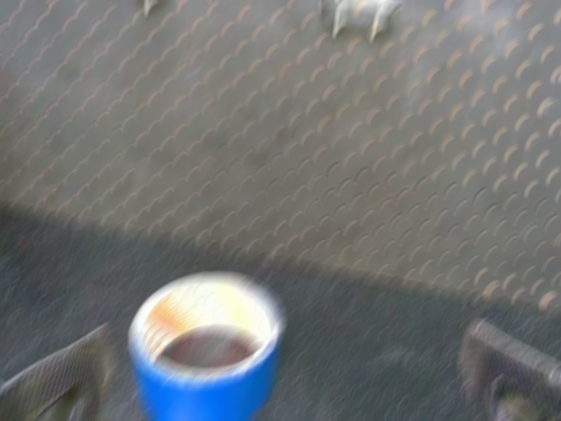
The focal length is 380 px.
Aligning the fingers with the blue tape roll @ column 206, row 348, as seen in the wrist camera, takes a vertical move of 14.4 centimeters down.
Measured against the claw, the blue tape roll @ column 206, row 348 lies left.
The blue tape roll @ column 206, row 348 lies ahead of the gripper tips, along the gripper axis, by 12.4 centimeters.
